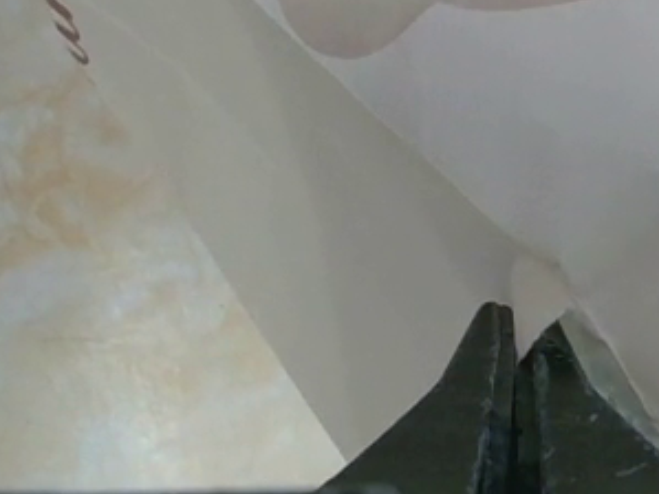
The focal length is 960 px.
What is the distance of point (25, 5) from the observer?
1.089 feet

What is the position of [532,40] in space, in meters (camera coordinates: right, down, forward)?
(0.030, -0.030, 0.136)

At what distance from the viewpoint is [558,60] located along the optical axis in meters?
0.133

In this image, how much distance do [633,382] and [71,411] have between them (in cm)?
27.5

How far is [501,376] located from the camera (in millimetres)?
108

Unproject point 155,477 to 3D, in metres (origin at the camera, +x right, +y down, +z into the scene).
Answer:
(-0.061, 0.083, 0.369)

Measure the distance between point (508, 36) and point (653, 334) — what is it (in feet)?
0.168

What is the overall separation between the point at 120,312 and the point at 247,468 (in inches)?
3.03

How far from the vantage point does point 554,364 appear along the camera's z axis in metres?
0.111

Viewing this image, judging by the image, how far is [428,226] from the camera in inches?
5.93

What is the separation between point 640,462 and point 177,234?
287 millimetres

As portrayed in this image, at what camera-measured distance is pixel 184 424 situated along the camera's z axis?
36.9 cm

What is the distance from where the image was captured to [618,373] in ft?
0.385

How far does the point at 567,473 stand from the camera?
80 millimetres

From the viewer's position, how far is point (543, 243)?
0.126 m

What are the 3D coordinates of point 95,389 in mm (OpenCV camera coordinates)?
(-79, 49, 359)
